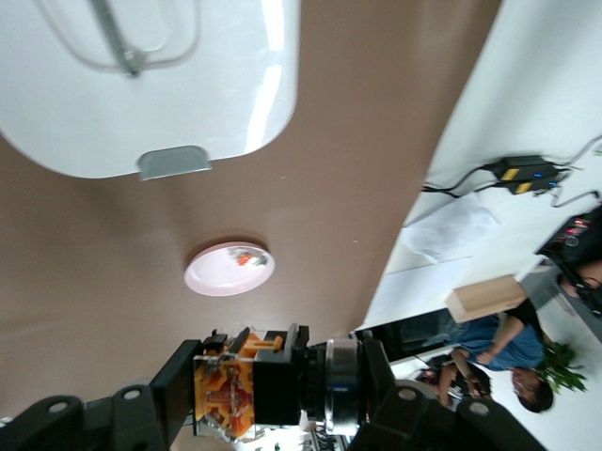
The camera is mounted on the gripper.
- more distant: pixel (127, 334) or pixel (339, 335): Pixel (339, 335).
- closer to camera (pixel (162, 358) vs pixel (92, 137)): Pixel (92, 137).
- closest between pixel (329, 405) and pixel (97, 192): Pixel (329, 405).
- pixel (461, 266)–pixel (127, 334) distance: 96.1 cm.
